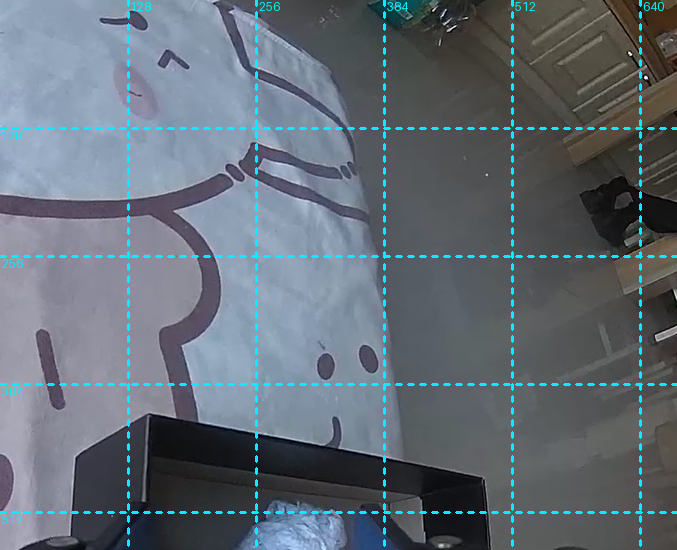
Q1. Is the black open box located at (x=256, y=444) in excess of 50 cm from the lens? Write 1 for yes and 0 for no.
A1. 0

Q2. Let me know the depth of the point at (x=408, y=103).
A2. Approx. 111.5 cm

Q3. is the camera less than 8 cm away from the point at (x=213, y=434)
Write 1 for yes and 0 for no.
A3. 0

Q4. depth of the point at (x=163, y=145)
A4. Approx. 34.0 cm

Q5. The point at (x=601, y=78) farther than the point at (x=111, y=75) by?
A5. Approx. 169.6 cm

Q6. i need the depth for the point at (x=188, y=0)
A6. Approx. 42.5 cm

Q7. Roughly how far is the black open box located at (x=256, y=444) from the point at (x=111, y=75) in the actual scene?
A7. Approx. 25.7 cm

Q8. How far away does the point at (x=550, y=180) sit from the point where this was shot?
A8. Approx. 162.6 cm

